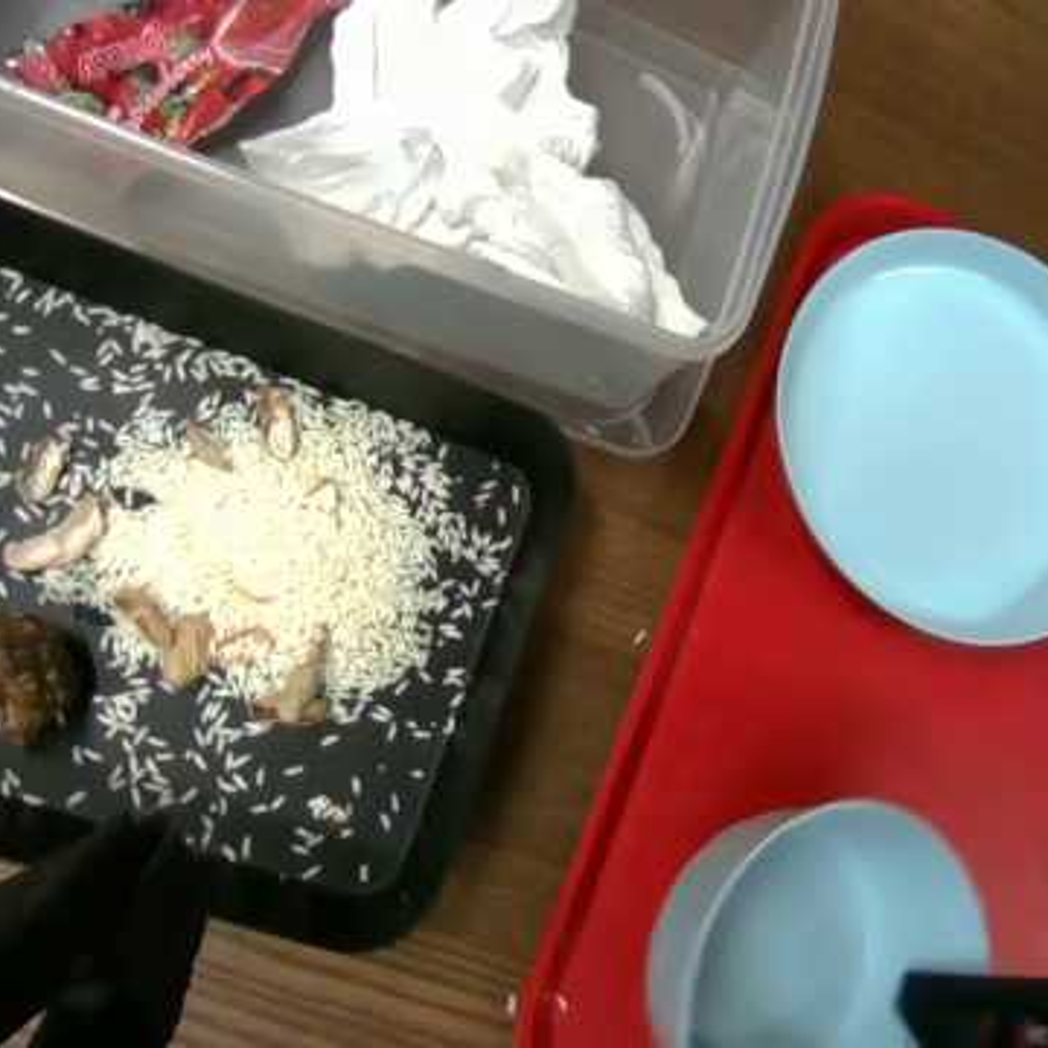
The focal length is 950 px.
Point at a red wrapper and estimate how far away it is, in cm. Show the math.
Position in the image: (158, 62)
Edge pixels: (16, 72), (283, 72)
Apparent span = 283 - 16 = 267 px
Physical span ≈ 9.5 cm
Depth = focal length × physical span / apparent span = 950 × 9.5 / 267 = 33.8 cm
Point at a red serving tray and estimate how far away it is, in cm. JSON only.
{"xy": [804, 703], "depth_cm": 38.4}
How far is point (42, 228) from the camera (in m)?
0.308
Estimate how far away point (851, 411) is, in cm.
41.2
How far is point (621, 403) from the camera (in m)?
0.365
